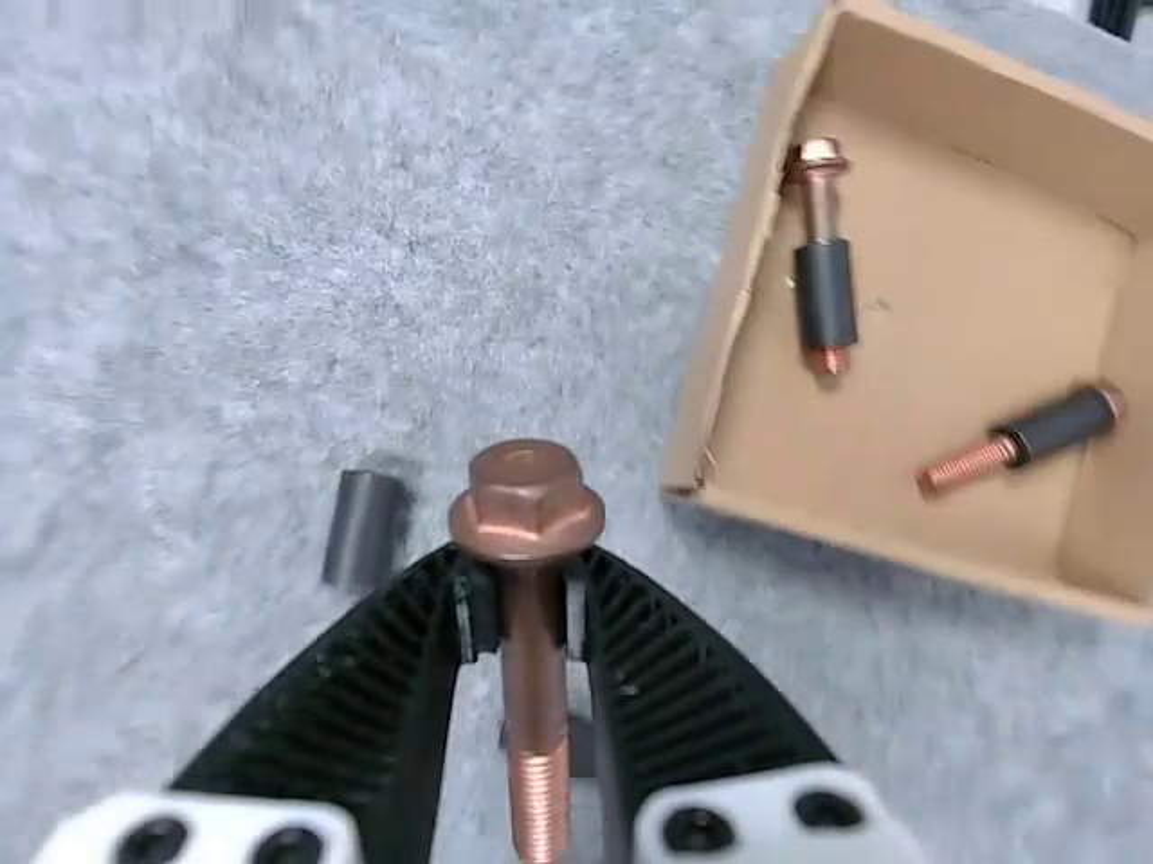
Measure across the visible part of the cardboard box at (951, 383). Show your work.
Real size ≈ 14.8 cm
Edge pixels: (901, 562), (1038, 73)
Size in pixels = √((1038 − 901)² + (562 − 73)²) = 508 px
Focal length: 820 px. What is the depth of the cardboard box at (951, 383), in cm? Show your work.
Distance from the camera = focal length × real size / size in pixels = 820 × 14.8 / 508 = 23.9 cm
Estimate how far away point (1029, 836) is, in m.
0.268
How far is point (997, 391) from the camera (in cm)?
27.1
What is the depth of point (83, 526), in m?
0.226
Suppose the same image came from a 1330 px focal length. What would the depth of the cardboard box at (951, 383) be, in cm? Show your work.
Distance from the camera = focal length × real size / size in pixels = 1330 × 14.8 / 508 = 38.7 cm
